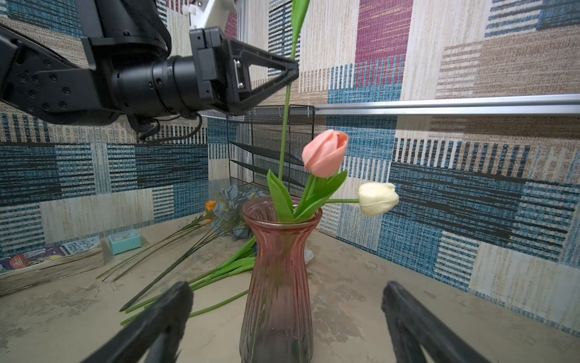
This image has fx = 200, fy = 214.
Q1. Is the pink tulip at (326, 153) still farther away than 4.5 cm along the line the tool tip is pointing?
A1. Yes.

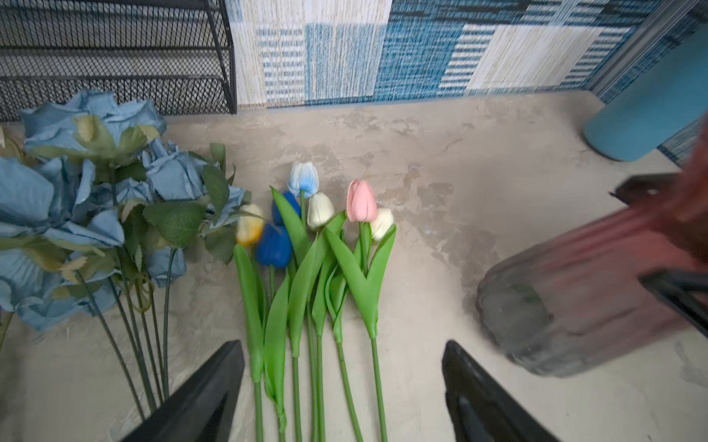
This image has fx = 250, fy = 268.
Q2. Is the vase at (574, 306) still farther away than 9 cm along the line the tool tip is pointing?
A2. No.

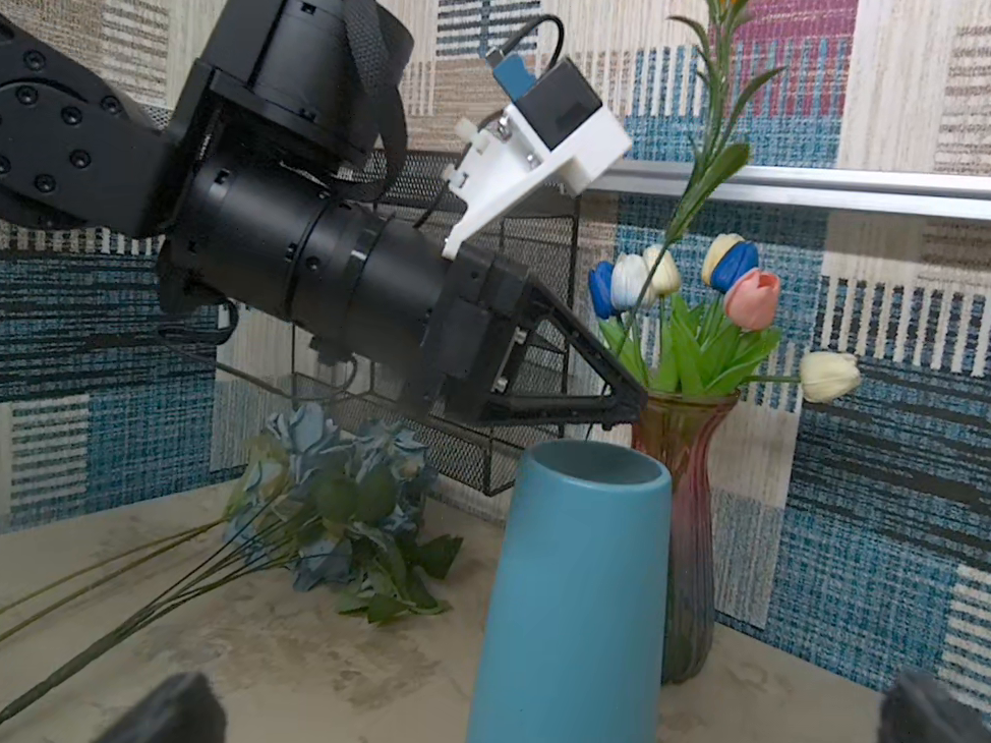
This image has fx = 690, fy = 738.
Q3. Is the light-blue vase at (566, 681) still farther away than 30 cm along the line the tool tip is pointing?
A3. No.

